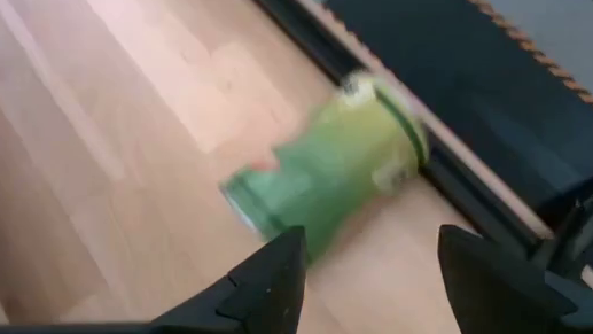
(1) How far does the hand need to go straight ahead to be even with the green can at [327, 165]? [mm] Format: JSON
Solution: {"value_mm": 73}
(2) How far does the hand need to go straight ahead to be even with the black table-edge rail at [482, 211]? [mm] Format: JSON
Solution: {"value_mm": 99}
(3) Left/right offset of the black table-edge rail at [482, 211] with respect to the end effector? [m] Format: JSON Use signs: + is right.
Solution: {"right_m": 0.070}
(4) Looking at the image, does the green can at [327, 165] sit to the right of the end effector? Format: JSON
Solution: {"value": false}
